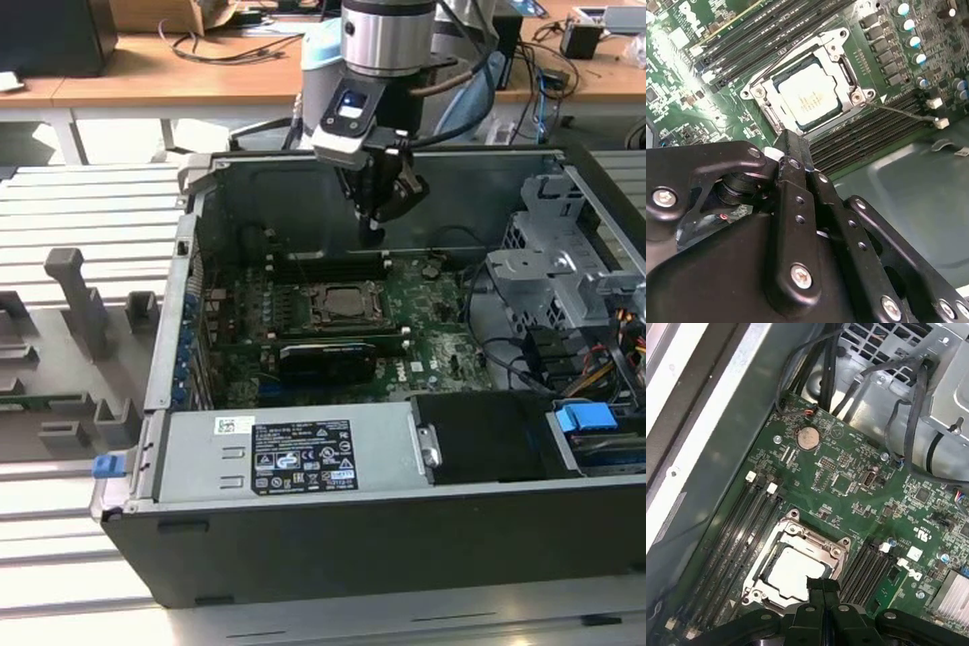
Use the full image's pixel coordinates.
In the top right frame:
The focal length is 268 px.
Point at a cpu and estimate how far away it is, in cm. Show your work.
Pixel: (810, 97)
Opposite edges: (796, 69), (826, 120)
Apparent size = √((826 − 796)² + (120 − 69)²) = 59 px
True size ≈ 5.2 cm
Distance from the camera = focal length × true size / apparent size = 268 × 5.2 / 59 = 23.6 cm
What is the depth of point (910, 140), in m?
0.253
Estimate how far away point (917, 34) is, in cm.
21.4
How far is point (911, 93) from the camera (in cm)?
23.2
